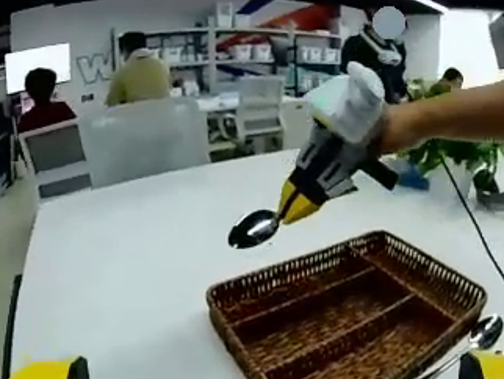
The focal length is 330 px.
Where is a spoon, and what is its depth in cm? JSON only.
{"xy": [257, 226], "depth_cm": 39.8}
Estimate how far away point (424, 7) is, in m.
4.284
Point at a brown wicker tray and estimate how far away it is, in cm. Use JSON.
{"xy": [368, 328], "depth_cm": 39.4}
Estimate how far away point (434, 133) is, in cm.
33.6
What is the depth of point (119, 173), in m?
1.105
